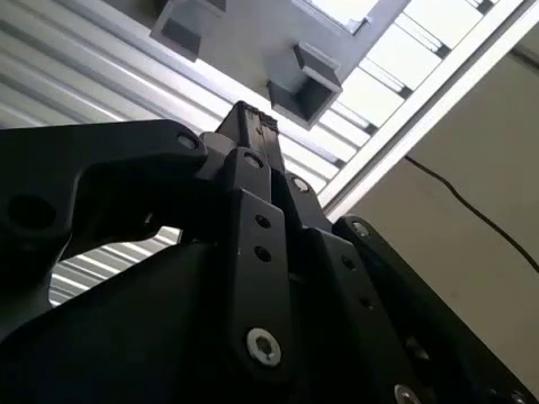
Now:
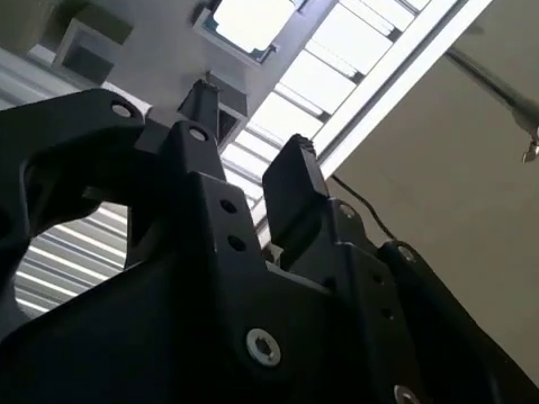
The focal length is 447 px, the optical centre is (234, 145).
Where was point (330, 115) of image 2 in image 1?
[412, 91]
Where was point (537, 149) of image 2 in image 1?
out of view
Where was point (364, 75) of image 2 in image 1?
[450, 50]
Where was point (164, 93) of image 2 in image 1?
[250, 68]
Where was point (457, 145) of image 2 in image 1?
[477, 140]
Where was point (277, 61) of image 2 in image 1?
[368, 34]
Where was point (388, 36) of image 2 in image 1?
[479, 8]
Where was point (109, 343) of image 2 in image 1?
on the gripper
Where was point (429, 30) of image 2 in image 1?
[520, 3]
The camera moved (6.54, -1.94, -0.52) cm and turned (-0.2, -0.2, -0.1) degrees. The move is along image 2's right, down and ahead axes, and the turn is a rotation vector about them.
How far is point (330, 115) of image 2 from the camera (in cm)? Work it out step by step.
Same point in image 1: (412, 91)
Lens distortion: small
Corrected for the turn = (412, 91) rotated by (0.2, 0.2, 0.1) degrees = (414, 90)
Shift in x = 414 - 330 = 84 px
Pixels from centre = 414 - 234 = 180 px
Depth = (focal length * move right - pixels from centre * move ahead) / shift = (447 * 6.54 - 180 * (-0.52)) / 84 = (2923.38 - (-93.6)) / 84 = 3016.98 / 84 = 35.9 cm
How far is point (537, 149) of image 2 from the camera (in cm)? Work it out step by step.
Same point in image 1: out of view, so can't triangulate
Depth ~ 47.0 cm
